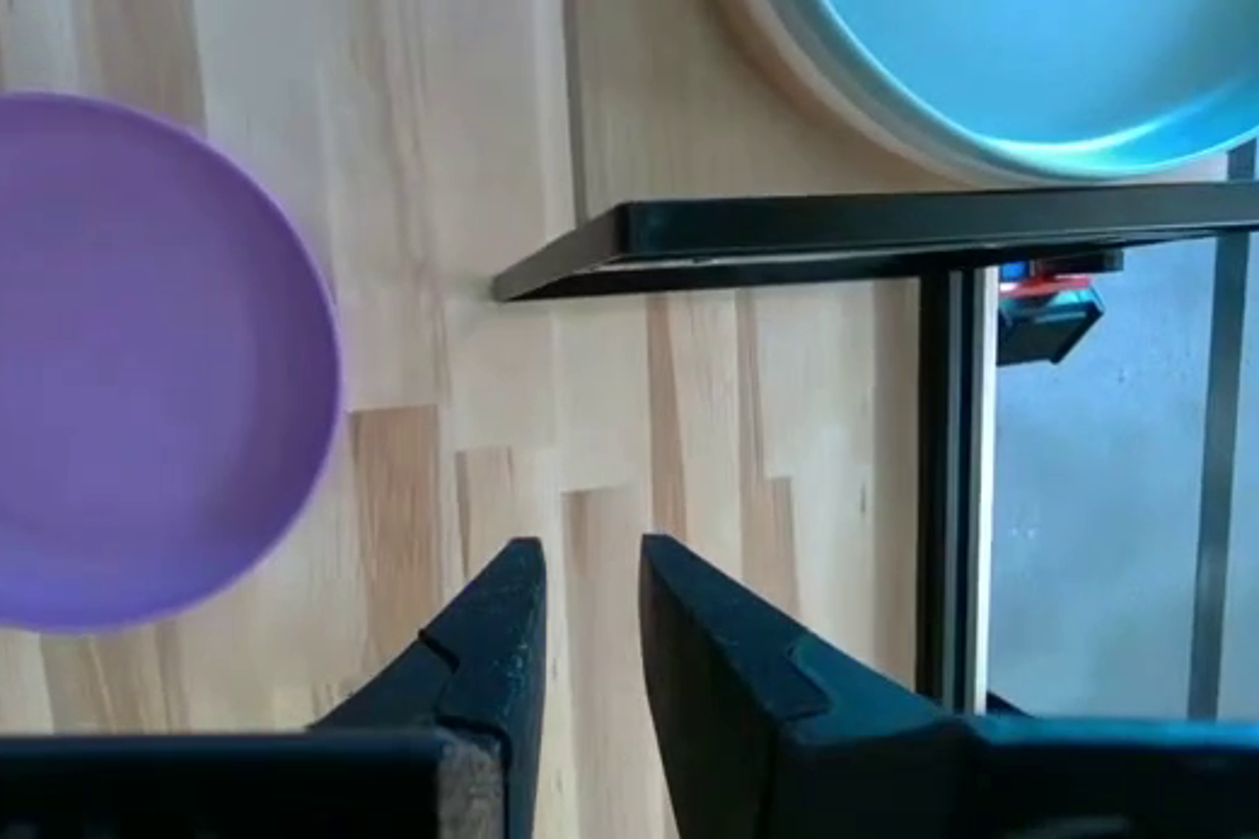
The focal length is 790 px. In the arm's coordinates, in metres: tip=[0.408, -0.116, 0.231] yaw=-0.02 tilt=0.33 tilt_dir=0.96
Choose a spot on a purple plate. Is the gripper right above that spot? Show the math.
Purple plate: at (49, 359)
Spot straight below the gripper: (444, 432)
Offset right in the image ~ -0.155 m
Offset up in the image ~ 0.032 m
Image right, in the arm's axes = (cos(yaw), sin(yaw)) = (cos(-0.02), sin(-0.02)) = (1.000, -0.020)
Image up, in the arm's axes = (-sin(yaw), cos(yaw)) = (0.020, 1.000)
Move = offset right * image right + offset up * image up = -0.155 * (1.000, -0.020) + 0.032 * (0.020, 1.000) = (-0.154, 0.035) m
New position = tip + move = (0.408, -0.116) + (-0.154, 0.035) = (0.254, -0.081) m
Distance to move = sqrt((-0.154)**2 + 0.035**2) = 0.158 m
Lined up (within 0.02 m)? 0.158 >= 0.02, so no
